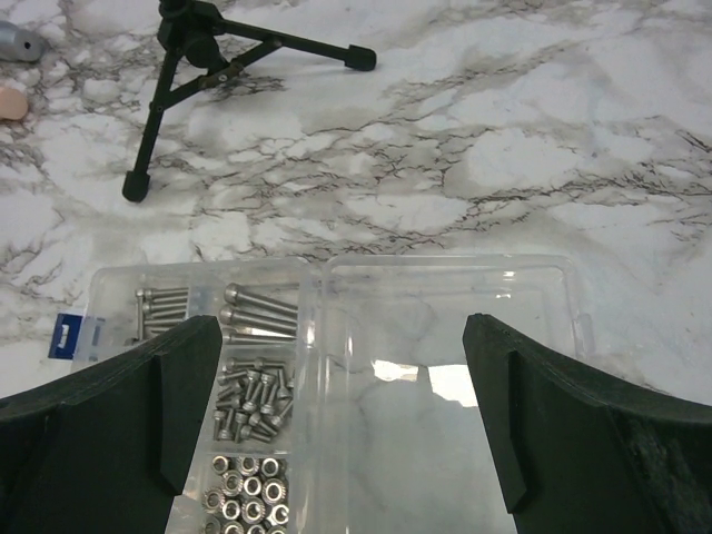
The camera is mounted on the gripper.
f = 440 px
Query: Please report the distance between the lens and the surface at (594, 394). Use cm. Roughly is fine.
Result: Roughly 8 centimetres.
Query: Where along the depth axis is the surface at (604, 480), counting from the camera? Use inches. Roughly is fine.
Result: Depth: 3 inches.
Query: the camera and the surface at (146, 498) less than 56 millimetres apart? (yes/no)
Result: No
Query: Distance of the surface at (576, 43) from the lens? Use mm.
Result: Somewhere near 285 millimetres.
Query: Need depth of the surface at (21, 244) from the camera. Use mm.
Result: 325 millimetres.
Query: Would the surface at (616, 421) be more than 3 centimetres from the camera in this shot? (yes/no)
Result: Yes
